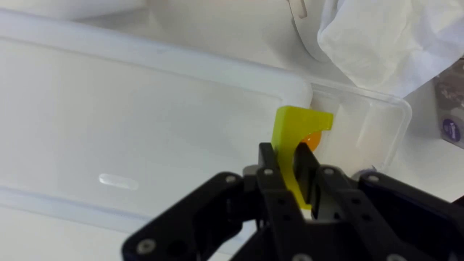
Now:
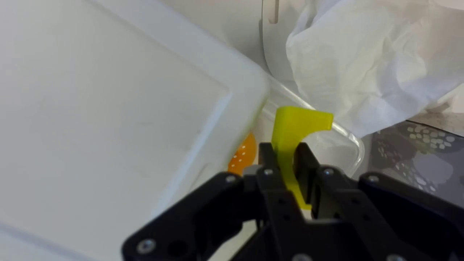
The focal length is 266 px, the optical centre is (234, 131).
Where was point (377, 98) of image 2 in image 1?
[419, 51]
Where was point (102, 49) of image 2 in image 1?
[191, 100]
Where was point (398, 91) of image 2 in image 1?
[437, 40]
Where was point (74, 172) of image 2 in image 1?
[198, 181]
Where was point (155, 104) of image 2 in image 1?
[234, 124]
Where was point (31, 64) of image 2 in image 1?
[155, 123]
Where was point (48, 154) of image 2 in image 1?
[180, 174]
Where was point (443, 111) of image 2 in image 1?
out of view
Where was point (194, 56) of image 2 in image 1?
[250, 84]
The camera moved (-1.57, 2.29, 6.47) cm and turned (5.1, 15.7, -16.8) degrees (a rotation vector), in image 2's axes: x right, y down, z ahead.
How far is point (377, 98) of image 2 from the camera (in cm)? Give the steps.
Match in image 1: (419, 51)
Lens distortion: small
With the camera's turn undone = (419, 51) rotated by (-5.1, -15.7, 16.8) degrees = (334, 123)
Parallax in x = 334 - 377 = -43 px
Pixels from centre = 334 - 234 = 100 px
Depth = (focal length · move right - pixels from centre · move ahead) / parallax = (266 · (-1.57) - 100 · 6.47) / (-43) = (-417.62 - 647) / (-43) = -1064.62 / (-43) = 24.8 cm
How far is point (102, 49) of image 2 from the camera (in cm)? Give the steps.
Match in image 1: (191, 100)
Lens distortion: small
With the camera's turn undone = (191, 100) rotated by (-5.1, -15.7, 16.8) degrees = (121, 99)
Parallax in y = 99 - 49 = 50 px
Pixels from centre = 99 - 131 = -32 px
Depth = (focal length · move down - pixels from centre · move ahead) / parallax = (266 · 2.29 - (-32) · 6.47) / 50 = (609.14 - (-207.04)) / 50 = 816.18 / 50 = 16.3 cm
